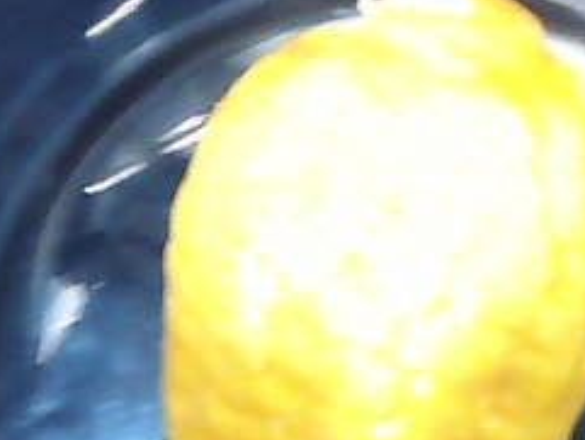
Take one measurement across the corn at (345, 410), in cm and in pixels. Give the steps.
Physical span ≈ 3.5 cm
Opposite edges: (165, 404), (578, 418)
Span in the image = √((578 - 165)² + (418 - 404)²) = 413 px
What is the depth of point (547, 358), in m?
0.09
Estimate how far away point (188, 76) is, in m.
0.17
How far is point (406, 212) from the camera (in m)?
0.08
